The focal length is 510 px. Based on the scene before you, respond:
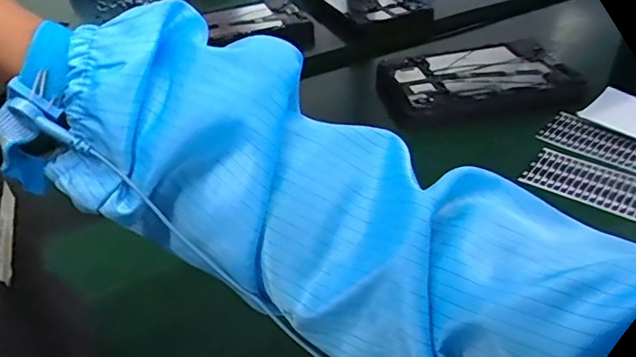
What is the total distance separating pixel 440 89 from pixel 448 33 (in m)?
0.327

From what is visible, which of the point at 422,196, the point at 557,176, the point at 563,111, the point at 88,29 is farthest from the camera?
the point at 563,111

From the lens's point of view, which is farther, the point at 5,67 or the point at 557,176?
the point at 557,176

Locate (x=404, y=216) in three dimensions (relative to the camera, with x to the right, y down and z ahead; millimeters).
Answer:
(34, 15, 202)

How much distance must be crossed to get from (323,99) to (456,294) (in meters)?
0.716

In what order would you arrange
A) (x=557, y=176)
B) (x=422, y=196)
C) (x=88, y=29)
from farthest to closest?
1. (x=557, y=176)
2. (x=88, y=29)
3. (x=422, y=196)

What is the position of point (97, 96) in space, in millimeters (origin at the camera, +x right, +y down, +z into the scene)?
(-91, -34, 209)

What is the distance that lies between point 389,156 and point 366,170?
1.3cm

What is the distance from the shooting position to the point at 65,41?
0.720ft

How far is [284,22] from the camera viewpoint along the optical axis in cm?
94.0

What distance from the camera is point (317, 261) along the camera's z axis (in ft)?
0.718

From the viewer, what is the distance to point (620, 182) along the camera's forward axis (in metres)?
0.535

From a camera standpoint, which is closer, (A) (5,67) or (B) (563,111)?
(A) (5,67)

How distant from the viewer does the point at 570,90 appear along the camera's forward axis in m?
0.674

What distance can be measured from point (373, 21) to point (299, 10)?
0.483 ft

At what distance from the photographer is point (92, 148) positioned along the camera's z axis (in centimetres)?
22.0

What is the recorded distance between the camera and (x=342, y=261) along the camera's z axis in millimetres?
216

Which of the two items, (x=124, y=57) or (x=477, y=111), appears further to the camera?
(x=477, y=111)

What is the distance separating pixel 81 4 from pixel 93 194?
114.1cm

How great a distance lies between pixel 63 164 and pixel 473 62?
25.88 inches

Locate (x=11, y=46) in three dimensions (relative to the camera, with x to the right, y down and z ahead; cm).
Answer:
(-13.0, -5.6, 21.6)

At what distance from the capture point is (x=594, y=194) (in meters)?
0.526

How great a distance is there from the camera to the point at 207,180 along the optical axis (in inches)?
8.58
